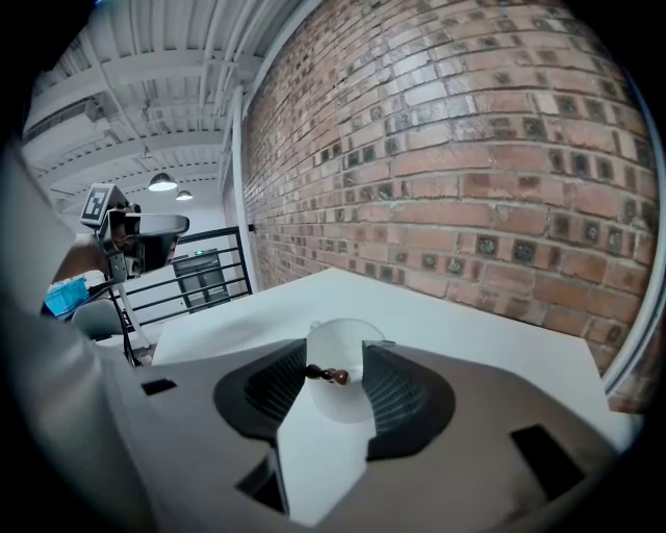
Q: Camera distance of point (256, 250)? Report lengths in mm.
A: Approx. 1839 mm.
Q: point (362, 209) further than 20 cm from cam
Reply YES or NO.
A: YES.
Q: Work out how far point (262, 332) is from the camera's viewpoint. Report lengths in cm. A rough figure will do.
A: Approx. 29 cm.
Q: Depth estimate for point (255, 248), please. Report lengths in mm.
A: Approx. 1863 mm.
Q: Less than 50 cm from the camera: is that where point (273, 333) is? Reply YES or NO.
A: YES.
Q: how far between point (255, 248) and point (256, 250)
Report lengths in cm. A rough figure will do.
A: Approx. 5 cm.
